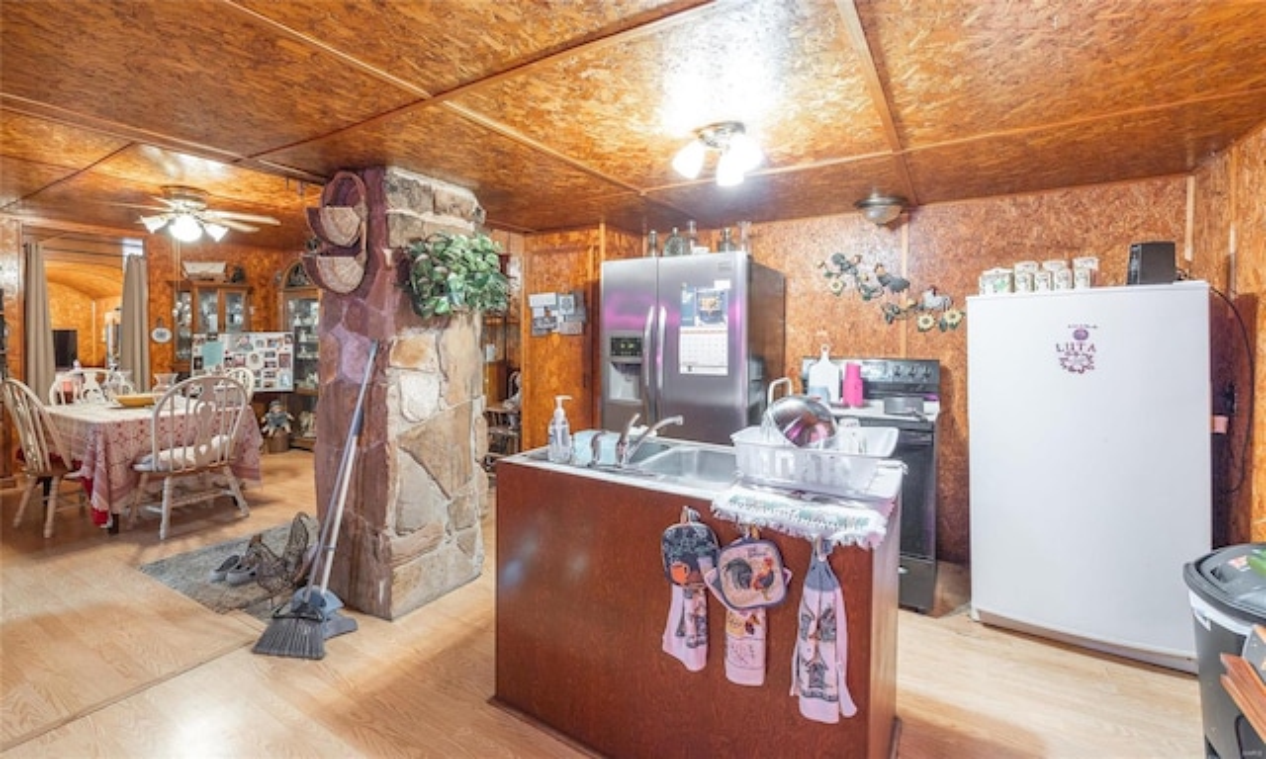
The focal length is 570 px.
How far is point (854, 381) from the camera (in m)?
3.158
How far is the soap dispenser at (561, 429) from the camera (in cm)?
192.1
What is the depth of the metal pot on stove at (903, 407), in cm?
304.5
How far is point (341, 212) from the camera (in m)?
2.510
